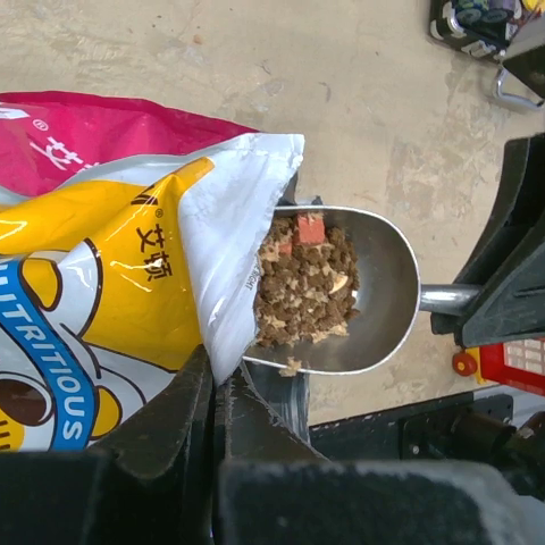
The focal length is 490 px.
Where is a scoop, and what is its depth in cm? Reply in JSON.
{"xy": [392, 295], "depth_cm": 25.0}
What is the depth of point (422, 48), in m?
0.528
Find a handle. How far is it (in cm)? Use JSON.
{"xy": [446, 298], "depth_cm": 25.6}
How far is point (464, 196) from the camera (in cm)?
58.1
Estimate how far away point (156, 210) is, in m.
0.151
